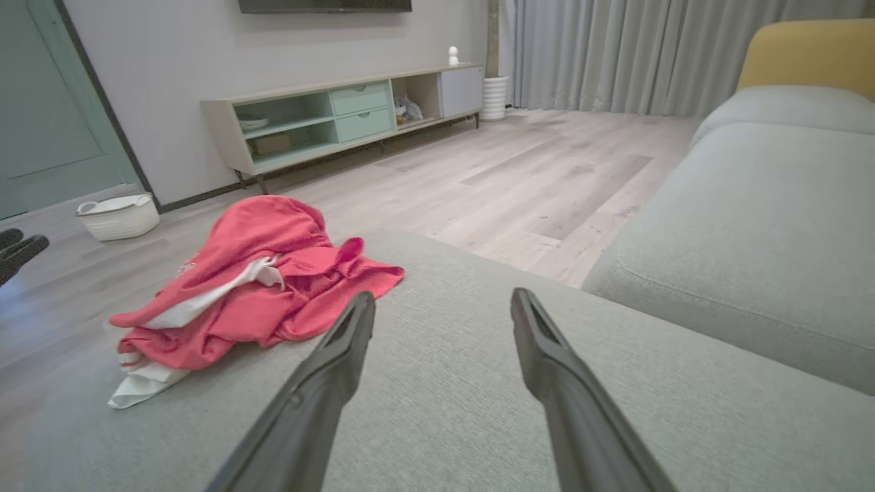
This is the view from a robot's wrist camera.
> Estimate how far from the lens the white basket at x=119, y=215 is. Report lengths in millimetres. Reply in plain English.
The z-distance from the camera to the white basket at x=119, y=215 is 1517 millimetres.
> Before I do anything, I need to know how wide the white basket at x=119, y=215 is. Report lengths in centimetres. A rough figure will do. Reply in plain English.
The estimated width of the white basket at x=119, y=215 is 20 centimetres.
